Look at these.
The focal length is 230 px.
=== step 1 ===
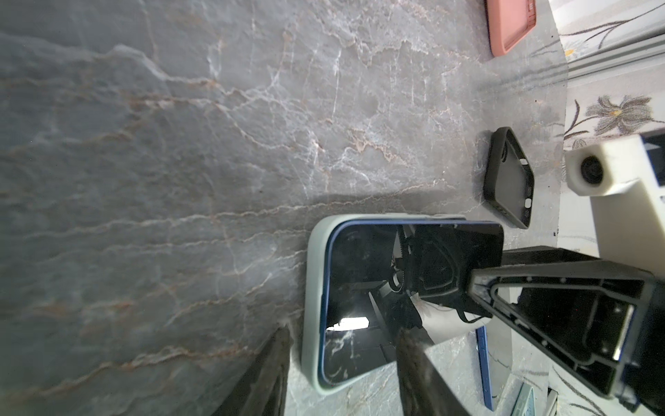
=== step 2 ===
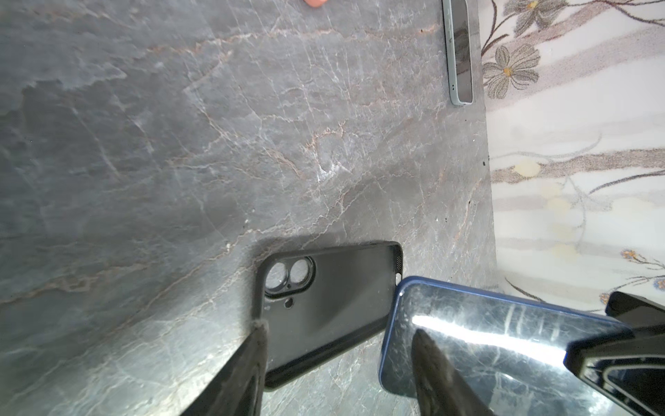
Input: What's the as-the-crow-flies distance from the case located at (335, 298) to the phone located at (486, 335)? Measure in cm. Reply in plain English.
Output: The direct distance between the case located at (335, 298) and the phone located at (486, 335) works out to 10.0 cm.
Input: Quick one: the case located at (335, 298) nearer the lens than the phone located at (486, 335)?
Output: nope
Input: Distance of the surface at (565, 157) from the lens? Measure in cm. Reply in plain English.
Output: The distance from the camera to the surface at (565, 157) is 48.0 cm.
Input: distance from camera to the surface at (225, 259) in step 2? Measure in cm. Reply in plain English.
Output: Judging by eye, the surface at (225, 259) in step 2 is 12.5 cm from the camera.
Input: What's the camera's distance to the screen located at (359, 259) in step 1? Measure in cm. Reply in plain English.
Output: The camera is separated from the screen located at (359, 259) in step 1 by 11.2 cm.
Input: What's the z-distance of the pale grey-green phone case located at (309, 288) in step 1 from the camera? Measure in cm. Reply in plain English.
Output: The depth of the pale grey-green phone case located at (309, 288) in step 1 is 10.1 cm.
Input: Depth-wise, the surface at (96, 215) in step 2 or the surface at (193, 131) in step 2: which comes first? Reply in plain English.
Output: Looking at the surface at (96, 215) in step 2 and the surface at (193, 131) in step 2, the camera sits closer to the surface at (96, 215) in step 2.
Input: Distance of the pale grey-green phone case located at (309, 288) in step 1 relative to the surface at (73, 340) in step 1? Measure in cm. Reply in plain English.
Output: Taking depth into account, the surface at (73, 340) in step 1 and the pale grey-green phone case located at (309, 288) in step 1 are 6.9 cm apart.
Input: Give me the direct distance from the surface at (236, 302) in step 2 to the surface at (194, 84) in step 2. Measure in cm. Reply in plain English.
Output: Taking depth into account, the surface at (236, 302) in step 2 and the surface at (194, 84) in step 2 are 10.9 cm apart.
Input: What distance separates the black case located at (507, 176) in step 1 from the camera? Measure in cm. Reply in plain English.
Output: The distance from the camera to the black case located at (507, 176) in step 1 is 26.8 cm.
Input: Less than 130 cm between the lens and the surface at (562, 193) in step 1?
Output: yep
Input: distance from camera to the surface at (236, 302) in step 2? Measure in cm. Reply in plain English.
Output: The camera sees the surface at (236, 302) in step 2 at a depth of 12.9 cm.
